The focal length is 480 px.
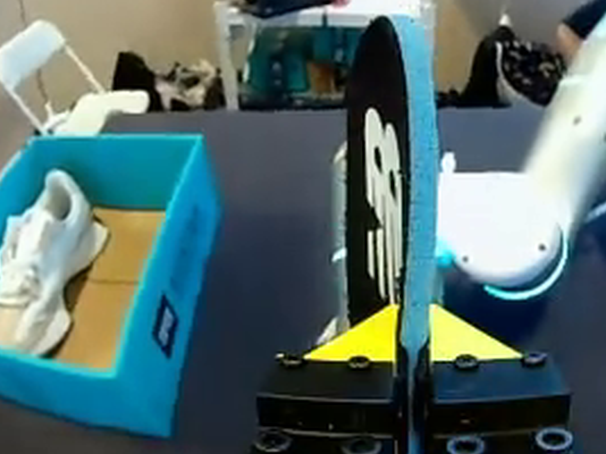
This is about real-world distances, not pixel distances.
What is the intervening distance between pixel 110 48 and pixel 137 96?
808 millimetres

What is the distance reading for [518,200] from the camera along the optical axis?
375 mm

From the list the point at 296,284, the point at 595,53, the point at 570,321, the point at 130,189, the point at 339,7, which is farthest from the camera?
the point at 339,7

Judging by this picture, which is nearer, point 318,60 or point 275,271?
point 275,271

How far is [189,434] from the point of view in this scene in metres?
0.482

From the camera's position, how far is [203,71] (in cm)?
218.2

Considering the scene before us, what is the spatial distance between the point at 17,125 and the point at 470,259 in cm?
243.5

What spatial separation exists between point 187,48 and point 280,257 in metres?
2.174

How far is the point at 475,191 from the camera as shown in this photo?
1.294 feet

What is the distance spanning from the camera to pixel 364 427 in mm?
84

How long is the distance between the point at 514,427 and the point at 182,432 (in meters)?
0.481

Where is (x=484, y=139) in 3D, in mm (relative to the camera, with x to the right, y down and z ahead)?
(333, -157, 829)

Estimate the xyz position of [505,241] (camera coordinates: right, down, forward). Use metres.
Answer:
(0.162, 0.016, 0.368)

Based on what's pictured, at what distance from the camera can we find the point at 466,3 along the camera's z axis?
6.052ft

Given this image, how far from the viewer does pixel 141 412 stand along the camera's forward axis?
43.1cm

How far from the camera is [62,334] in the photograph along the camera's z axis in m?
0.556

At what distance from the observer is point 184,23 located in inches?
94.18

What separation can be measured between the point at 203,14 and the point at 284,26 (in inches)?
38.84

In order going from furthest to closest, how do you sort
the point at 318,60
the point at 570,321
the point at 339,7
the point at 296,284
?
the point at 318,60 > the point at 339,7 > the point at 296,284 > the point at 570,321

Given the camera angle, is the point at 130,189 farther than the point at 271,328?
Yes

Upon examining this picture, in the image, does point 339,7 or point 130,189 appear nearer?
point 130,189

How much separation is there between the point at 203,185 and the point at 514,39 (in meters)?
1.419

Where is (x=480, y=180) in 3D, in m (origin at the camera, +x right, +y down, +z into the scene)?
(0.154, -0.039, 0.399)
